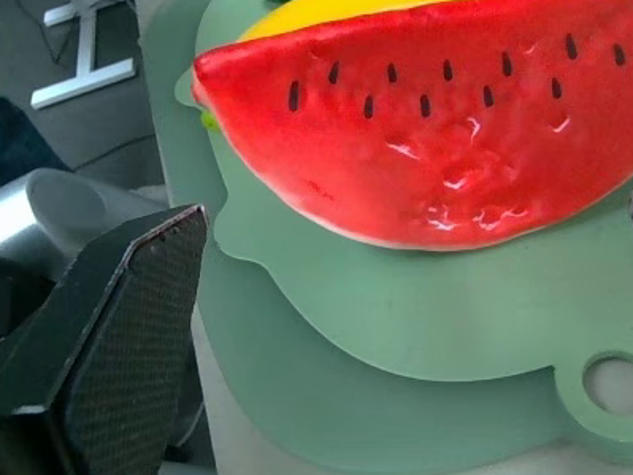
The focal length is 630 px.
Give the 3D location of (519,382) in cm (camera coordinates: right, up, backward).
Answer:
(5.8, -4.1, -17.8)

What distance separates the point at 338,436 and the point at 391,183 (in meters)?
0.075

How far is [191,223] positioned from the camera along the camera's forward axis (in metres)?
0.096

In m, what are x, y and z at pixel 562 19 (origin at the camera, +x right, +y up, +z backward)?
(0.069, 0.061, -0.167)

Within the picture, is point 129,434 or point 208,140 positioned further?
point 208,140

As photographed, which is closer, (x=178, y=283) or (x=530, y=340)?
(x=178, y=283)

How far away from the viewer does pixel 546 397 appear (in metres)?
0.174

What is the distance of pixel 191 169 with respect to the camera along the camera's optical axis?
26.8 centimetres

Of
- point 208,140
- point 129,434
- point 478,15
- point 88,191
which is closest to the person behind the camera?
point 129,434

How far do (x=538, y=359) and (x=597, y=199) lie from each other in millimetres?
56

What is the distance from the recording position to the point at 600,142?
0.604ft

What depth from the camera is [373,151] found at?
0.184 m

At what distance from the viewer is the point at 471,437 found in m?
0.173

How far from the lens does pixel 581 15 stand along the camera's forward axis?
0.544ft

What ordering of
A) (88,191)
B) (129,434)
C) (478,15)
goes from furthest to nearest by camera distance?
(88,191), (478,15), (129,434)

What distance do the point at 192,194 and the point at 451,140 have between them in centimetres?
11.9

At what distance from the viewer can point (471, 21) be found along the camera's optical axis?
166mm

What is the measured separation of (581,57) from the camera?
171 mm

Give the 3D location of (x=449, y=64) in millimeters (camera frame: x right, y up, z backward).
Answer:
(38, 49, -171)

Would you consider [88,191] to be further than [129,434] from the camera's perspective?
Yes

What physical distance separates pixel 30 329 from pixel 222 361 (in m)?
0.146

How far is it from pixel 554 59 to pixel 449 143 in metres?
0.038

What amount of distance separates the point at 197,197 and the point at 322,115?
94mm
